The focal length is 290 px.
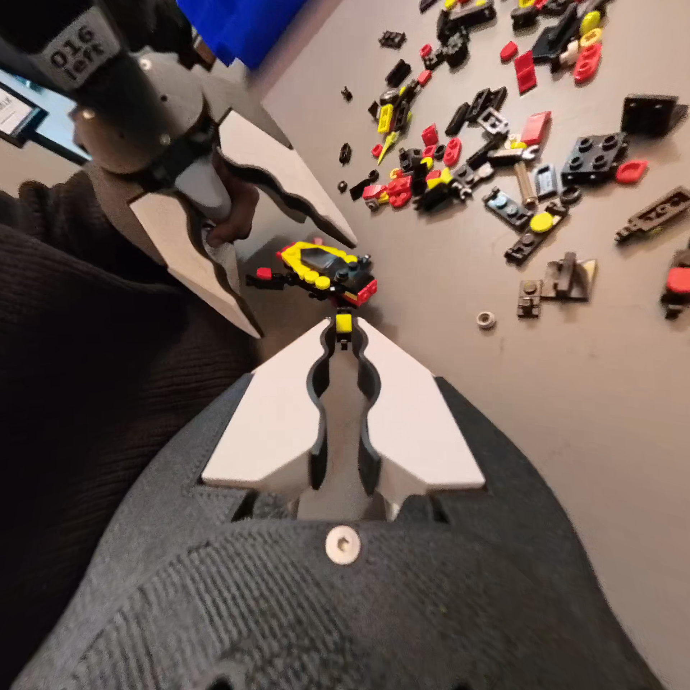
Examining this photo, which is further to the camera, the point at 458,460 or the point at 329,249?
the point at 329,249

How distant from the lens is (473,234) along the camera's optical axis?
0.501 ft

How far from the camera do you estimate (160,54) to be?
0.160 meters

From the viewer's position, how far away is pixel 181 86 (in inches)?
6.30

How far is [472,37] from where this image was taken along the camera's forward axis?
18.3cm

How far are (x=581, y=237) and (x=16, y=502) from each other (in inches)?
11.39

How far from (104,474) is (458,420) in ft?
0.655

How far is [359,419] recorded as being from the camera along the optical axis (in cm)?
17.1

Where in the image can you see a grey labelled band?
[76,52]

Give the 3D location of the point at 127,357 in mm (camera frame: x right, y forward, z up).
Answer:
(-154, 205, -9)

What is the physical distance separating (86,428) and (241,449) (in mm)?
166

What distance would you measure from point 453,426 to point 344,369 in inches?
4.51

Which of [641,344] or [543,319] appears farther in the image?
[543,319]

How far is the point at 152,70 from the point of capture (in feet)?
0.523

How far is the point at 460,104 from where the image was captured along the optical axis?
0.581 ft

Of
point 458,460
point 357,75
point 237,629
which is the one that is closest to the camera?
point 237,629

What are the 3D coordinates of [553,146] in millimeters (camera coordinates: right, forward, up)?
(99, 137, 94)

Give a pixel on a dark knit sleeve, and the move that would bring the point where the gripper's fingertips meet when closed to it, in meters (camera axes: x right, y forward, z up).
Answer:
(93, 354), offset (-0.165, 0.038, -0.021)

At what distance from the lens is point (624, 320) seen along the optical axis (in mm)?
107
